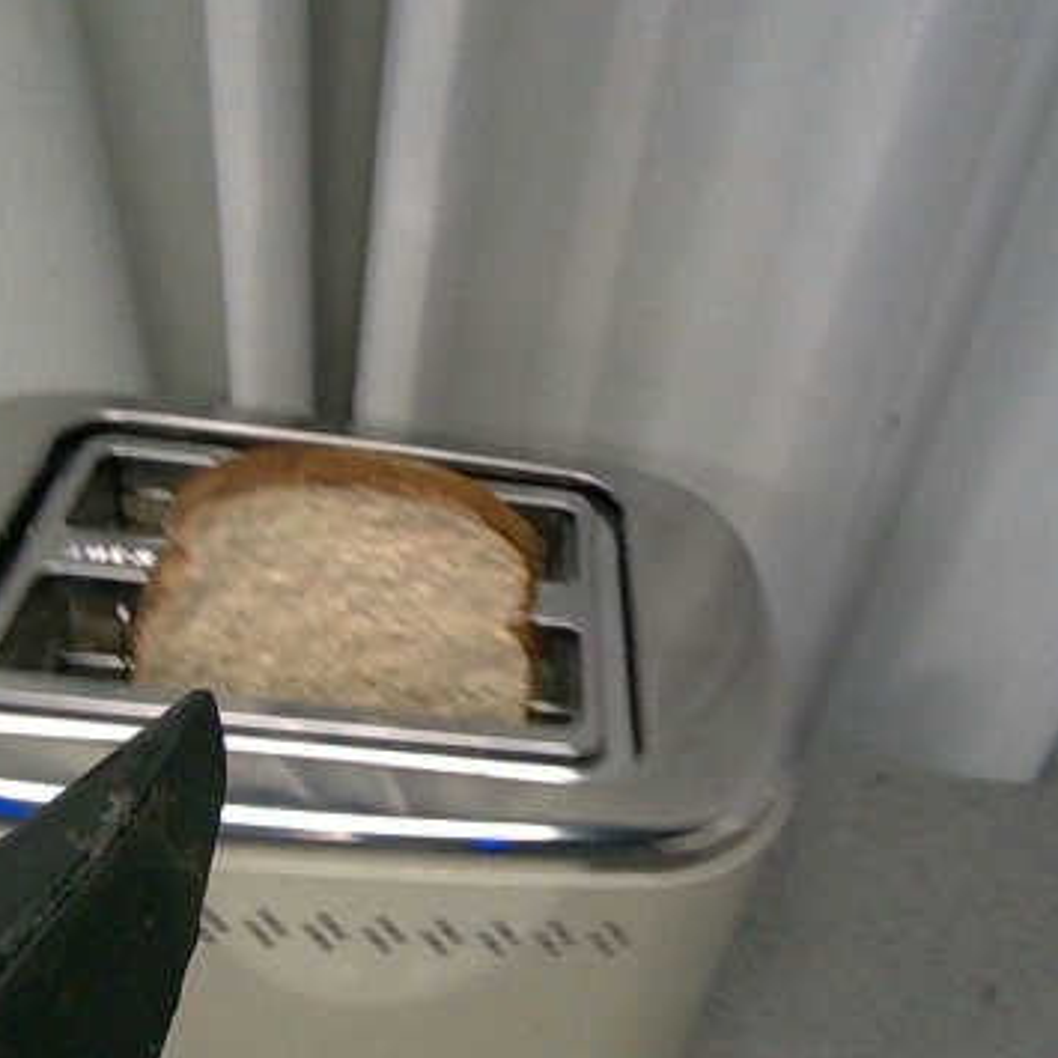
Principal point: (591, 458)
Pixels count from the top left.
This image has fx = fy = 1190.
xyz of the toaster relative to the camera, in millimeters, axes x right, y down, z forward.
(-29, 109, 275)
quick one: x, y, z of the bread from the camera in millimeters? axes x right, y down, z forward.
(-65, 30, 292)
